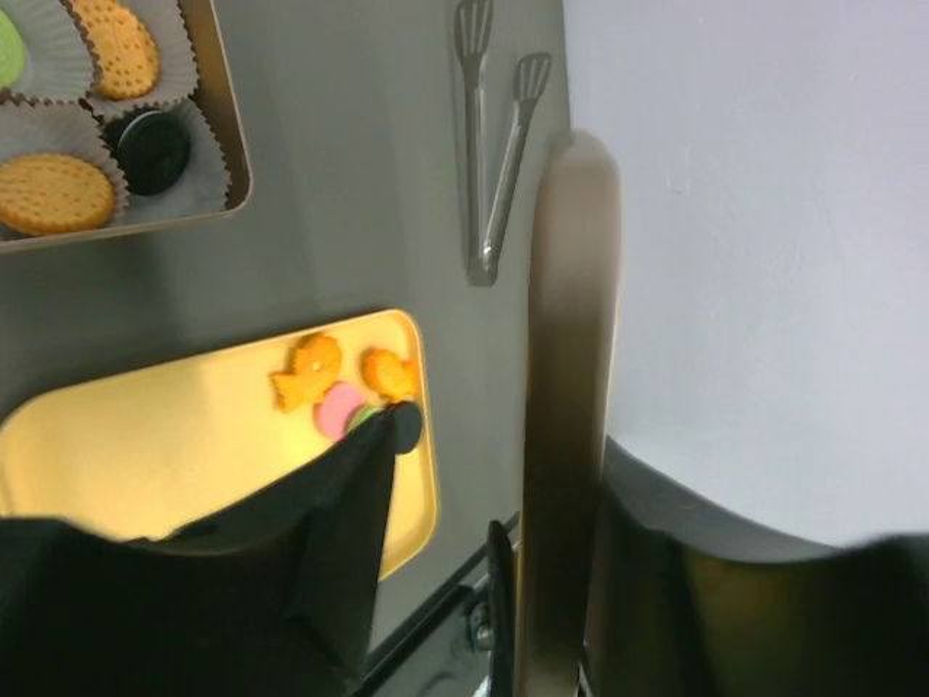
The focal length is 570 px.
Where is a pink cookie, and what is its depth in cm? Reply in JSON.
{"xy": [334, 413], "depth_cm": 42.9}
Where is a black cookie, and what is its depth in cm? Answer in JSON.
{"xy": [150, 141], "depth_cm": 28.7}
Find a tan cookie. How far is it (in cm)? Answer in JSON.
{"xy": [52, 195], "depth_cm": 25.7}
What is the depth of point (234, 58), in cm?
35.6
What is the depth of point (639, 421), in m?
0.87
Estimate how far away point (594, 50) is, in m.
0.75
